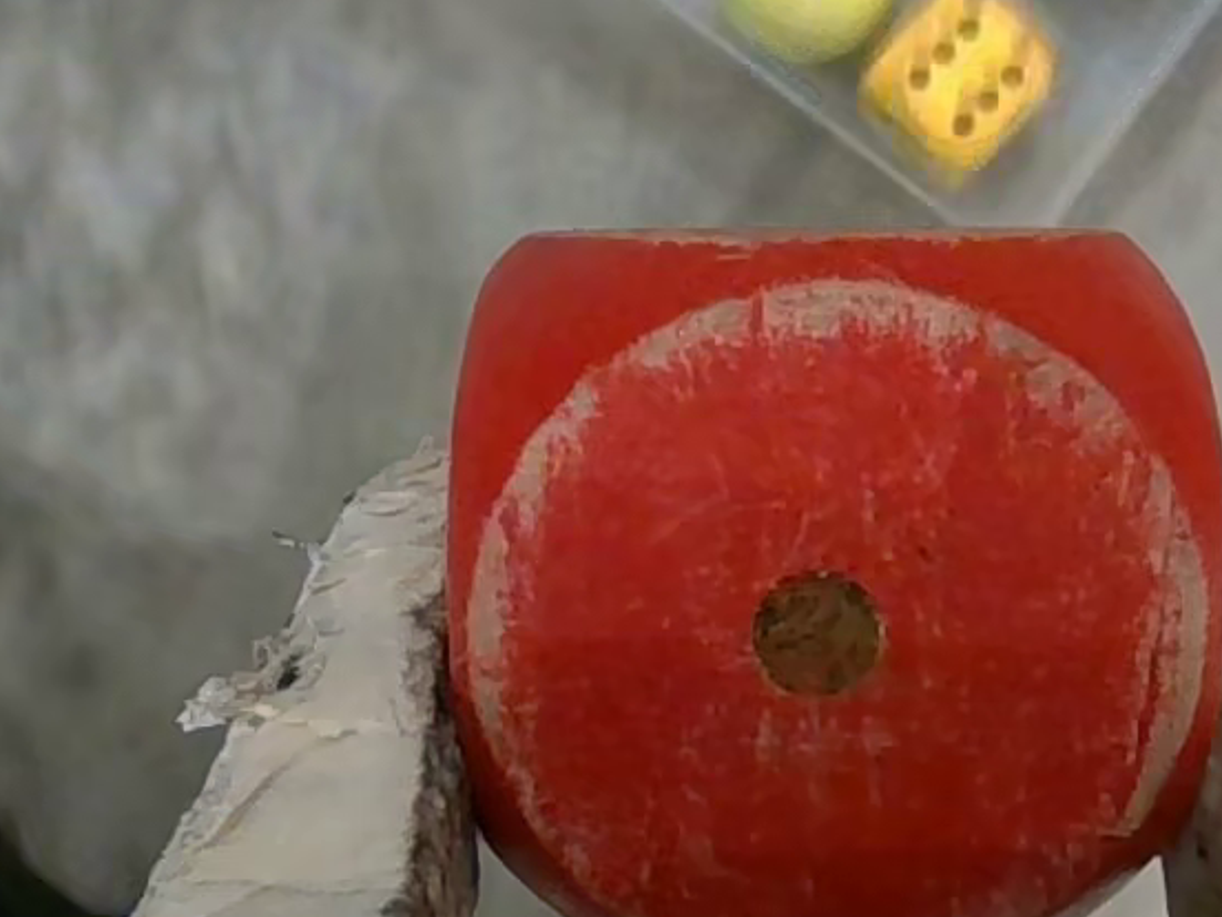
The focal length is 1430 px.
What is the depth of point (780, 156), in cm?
52.2
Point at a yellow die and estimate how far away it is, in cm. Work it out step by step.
Location: (959, 76)
Opposite edges: (903, 140), (1019, 7)
Size in the image = sqrt((1019 - 903)**2 + (140 - 7)**2) = 176 px
Real size ~ 5.7 cm
Depth = focal length * real size / size in the image = 1430 * 5.7 / 176 = 46.3 cm
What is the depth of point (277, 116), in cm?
52.3
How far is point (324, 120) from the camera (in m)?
0.523
